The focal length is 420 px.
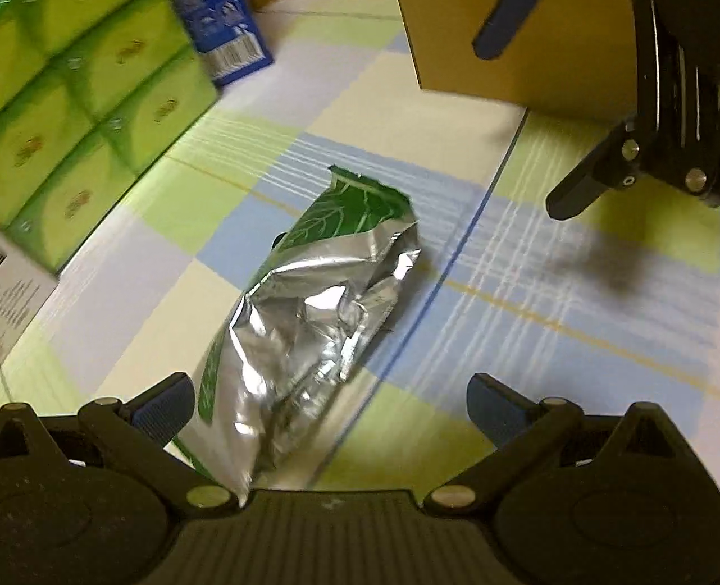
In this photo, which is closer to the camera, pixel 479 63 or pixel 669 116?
pixel 669 116

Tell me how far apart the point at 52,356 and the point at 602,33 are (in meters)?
0.50

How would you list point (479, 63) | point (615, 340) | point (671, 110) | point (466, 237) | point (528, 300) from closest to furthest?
point (671, 110) < point (615, 340) < point (528, 300) < point (466, 237) < point (479, 63)

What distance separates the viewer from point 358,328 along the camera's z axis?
21.3 centimetres

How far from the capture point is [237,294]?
276mm

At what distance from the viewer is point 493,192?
0.27 m

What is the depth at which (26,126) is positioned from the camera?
0.827 feet

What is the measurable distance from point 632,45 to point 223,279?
0.33 meters

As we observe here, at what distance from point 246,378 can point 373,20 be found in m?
0.45

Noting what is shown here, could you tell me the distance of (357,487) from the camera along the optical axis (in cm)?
19.8

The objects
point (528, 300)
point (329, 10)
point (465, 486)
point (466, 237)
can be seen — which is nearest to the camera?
point (465, 486)

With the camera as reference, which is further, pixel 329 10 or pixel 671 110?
pixel 329 10

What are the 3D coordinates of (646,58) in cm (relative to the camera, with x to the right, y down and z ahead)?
(9.8, -7.6, 9.9)

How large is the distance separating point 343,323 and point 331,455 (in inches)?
2.77

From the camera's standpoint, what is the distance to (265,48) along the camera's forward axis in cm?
41.7

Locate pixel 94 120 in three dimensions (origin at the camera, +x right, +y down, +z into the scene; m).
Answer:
(-0.245, -0.158, 0.308)

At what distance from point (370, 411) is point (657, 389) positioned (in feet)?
0.52

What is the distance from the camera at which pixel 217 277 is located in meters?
0.29

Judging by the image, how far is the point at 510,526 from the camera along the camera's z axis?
2.08 inches

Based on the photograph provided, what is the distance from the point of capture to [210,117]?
405 mm

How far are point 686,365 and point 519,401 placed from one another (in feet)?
0.50

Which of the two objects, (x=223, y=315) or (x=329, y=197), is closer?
(x=329, y=197)

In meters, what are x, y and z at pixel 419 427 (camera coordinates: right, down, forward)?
(0.031, 0.069, 0.206)
